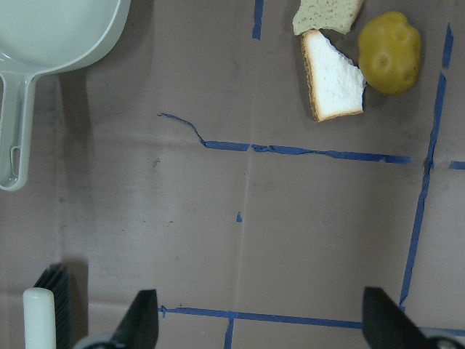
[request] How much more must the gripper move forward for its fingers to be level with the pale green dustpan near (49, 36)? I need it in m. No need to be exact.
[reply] 0.28m.
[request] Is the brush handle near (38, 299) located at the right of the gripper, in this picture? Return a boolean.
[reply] False
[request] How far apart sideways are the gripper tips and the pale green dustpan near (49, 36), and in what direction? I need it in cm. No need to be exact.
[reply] About 24cm to the left.
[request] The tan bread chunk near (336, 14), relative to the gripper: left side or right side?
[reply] The tan bread chunk near (336, 14)? right.
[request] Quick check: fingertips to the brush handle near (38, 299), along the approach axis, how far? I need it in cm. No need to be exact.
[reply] Around 25cm to go.
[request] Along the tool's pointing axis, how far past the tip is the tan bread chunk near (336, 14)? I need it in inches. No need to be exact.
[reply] Close to 11in.
